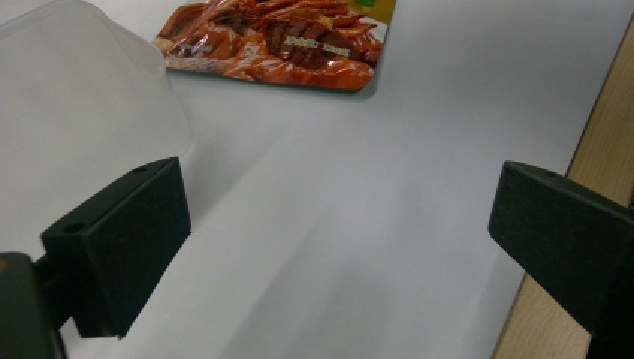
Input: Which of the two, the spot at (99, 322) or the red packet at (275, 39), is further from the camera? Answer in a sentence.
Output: For the spot at (99, 322) versus the red packet at (275, 39), the deeper object is the red packet at (275, 39).
